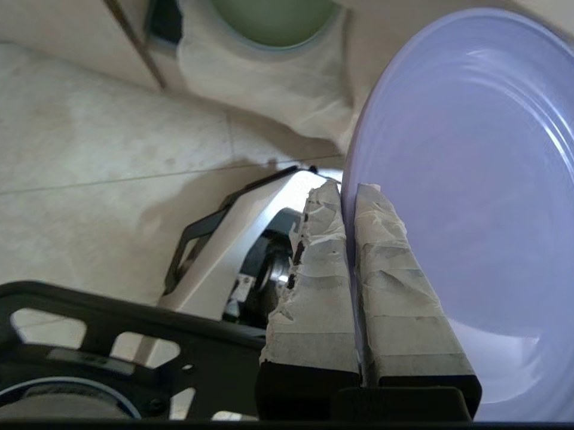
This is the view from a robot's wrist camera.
[request] the depth at the lavender plate at pixel (516, 209)?
(1) 14 inches (2) 7 inches
[reply] 2
[request] Tell me the distance from the viewpoint to the surface at (510, 94).
(1) 7 inches (2) 5 inches (3) 10 inches (4) 3 inches
[reply] 1
[request] How far off is the surface at (371, 47) from whoever took this picture?
(1) 22 inches (2) 14 inches
[reply] 1
[request] Report the depth value at the surface at (346, 92).
(1) 15 inches (2) 23 inches
[reply] 2
[request] Order the surface at (570, 217) and the surface at (70, 243) by distance to the camera: which is closest?
(1) the surface at (570, 217) (2) the surface at (70, 243)
[reply] 1
